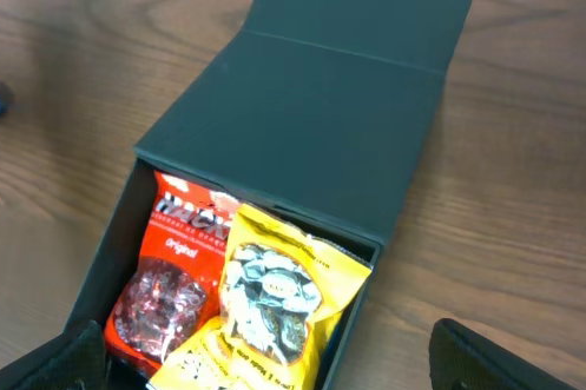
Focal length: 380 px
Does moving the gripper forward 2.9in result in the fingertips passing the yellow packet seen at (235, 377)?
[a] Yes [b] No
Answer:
[b] No
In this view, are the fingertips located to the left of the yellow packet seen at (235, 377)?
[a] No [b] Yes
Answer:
[a] No
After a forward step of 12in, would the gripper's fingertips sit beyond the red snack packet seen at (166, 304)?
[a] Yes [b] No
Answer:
[a] Yes
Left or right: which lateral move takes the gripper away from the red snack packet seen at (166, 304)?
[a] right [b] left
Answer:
[a] right
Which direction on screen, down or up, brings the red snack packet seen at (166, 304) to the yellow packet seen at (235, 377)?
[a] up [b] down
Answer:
[b] down
